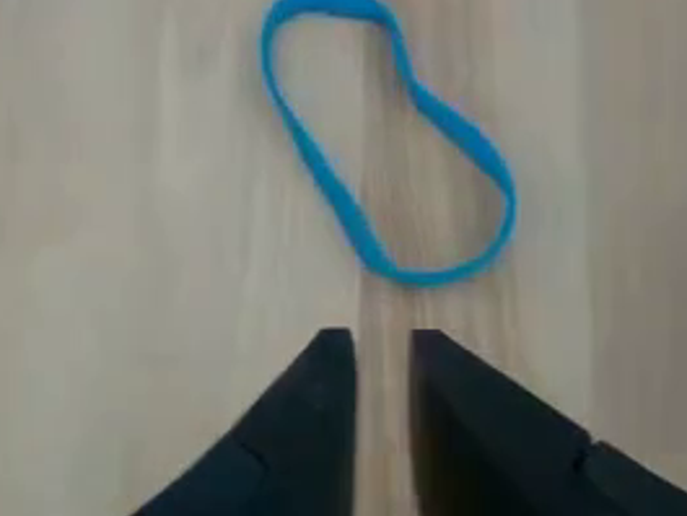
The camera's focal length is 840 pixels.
what's the real distance the surface at (92, 146) to the surface at (294, 211)
Answer: Estimated: 4.8 centimetres.
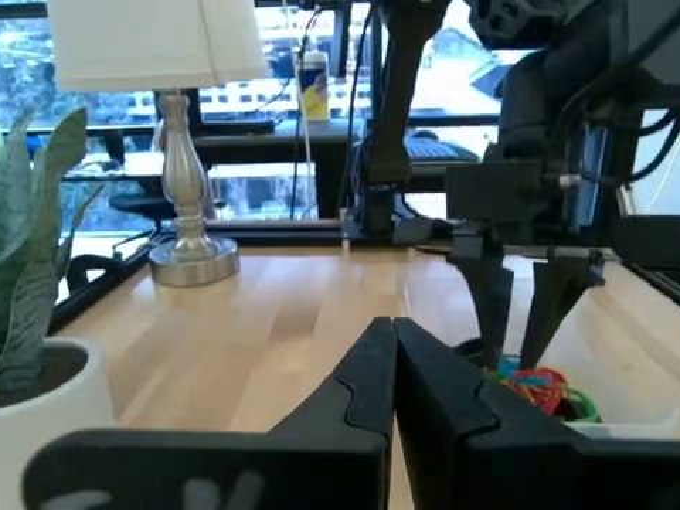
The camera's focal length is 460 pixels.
what's the real distance the surface at (125, 356) to the surface at (142, 367)
Answer: Estimated: 3.4 centimetres.
